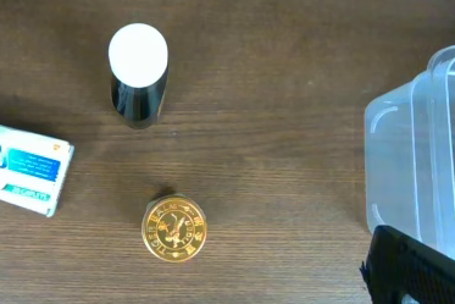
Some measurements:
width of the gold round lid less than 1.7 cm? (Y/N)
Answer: N
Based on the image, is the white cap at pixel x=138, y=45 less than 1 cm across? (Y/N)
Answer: N
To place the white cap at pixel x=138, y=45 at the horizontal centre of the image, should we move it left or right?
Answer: Right
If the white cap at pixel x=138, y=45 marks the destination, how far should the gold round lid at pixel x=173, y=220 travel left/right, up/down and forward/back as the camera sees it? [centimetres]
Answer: Left: 1.7 cm, up: 10.0 cm, back: 4.2 cm
